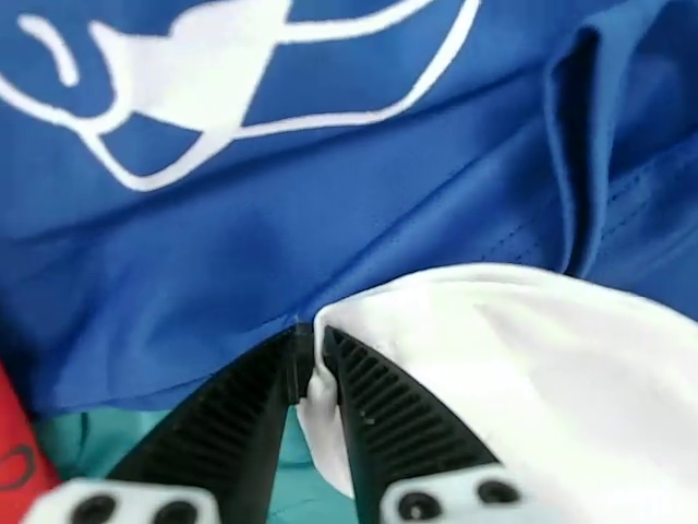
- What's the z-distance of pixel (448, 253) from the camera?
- about 13.2cm
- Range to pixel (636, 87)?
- about 12.2cm
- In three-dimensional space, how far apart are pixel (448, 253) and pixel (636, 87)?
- about 6.1cm
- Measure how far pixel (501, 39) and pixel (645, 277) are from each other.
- about 8.1cm
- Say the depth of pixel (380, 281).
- about 13.0cm
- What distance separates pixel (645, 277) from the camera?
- about 14.2cm
